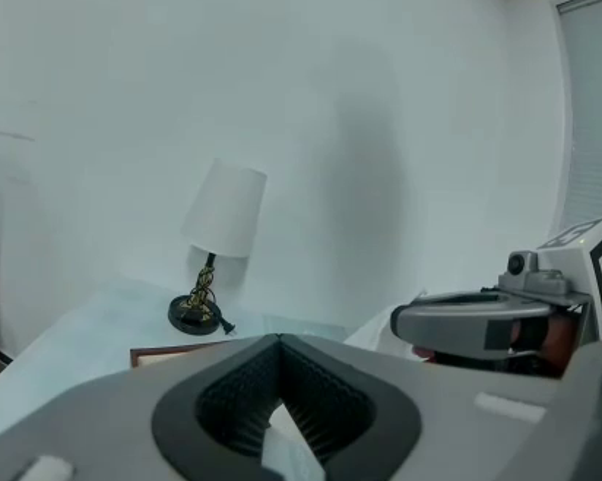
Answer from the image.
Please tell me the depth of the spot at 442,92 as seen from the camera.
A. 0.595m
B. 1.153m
A
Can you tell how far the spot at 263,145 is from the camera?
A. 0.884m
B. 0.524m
B
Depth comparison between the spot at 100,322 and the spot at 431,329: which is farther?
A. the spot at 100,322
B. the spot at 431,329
A
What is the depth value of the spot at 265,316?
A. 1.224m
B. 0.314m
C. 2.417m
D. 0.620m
D
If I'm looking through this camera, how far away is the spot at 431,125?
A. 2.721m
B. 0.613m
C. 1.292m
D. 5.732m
B
